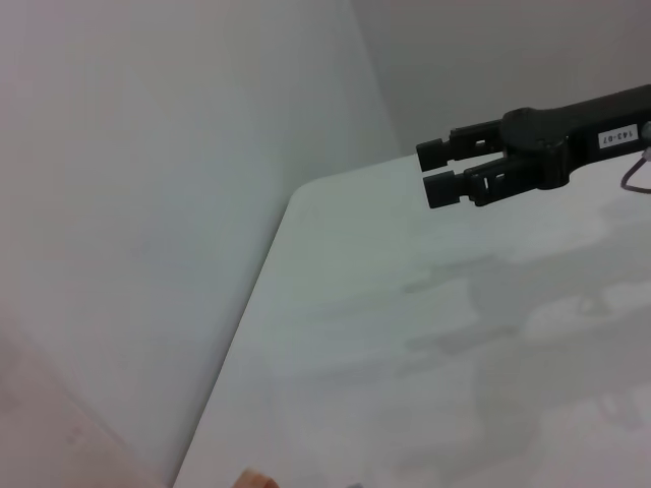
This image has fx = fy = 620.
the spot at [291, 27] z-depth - 54.8 cm
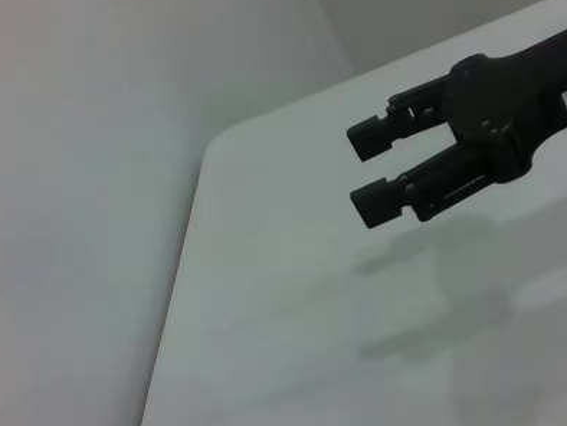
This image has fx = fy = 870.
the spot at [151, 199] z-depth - 47.0 cm
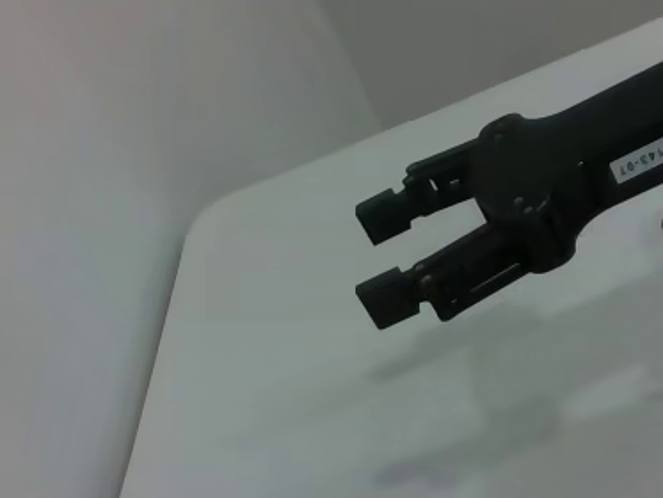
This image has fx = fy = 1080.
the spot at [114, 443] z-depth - 42.6 cm
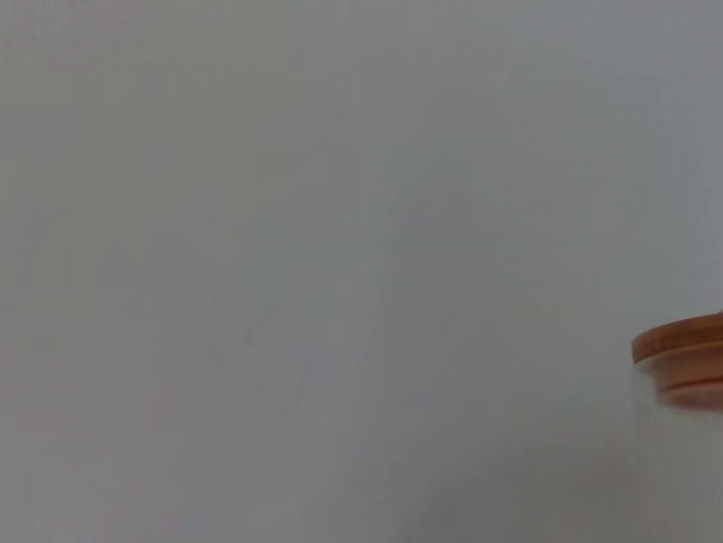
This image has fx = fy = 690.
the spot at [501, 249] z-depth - 37.8 cm
